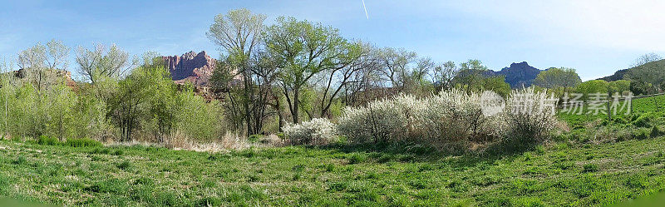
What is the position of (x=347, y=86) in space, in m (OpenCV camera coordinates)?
(1.61, -1.74, 39.06)

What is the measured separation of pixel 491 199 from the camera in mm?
6586

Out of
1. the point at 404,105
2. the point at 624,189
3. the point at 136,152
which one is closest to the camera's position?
the point at 624,189

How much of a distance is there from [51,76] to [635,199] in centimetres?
4526

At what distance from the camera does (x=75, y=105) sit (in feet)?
78.2

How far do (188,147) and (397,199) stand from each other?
13073mm

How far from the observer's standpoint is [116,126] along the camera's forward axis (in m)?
33.2

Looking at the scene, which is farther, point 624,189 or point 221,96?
point 221,96

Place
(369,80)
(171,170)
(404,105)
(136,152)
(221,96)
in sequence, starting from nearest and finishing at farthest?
(171,170) < (136,152) < (404,105) < (369,80) < (221,96)

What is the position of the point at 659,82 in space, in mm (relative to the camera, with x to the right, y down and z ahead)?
(40855, -2596, 46656)

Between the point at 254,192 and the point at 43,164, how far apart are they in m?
6.13

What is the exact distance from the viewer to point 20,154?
11.8m

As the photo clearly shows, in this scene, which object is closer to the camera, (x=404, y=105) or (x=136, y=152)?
(x=136, y=152)

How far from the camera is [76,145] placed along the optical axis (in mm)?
16359

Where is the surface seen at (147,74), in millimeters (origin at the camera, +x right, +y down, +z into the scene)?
(-14529, -2285, 29344)

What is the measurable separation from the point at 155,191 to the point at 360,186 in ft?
13.0

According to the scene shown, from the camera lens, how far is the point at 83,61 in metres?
35.9

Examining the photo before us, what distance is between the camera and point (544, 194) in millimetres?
6414

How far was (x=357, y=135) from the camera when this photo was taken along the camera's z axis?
62.7ft

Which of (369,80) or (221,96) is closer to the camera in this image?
(369,80)

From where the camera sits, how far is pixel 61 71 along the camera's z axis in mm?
37094

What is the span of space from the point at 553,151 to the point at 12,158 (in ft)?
52.8

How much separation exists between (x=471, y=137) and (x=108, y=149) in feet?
47.2
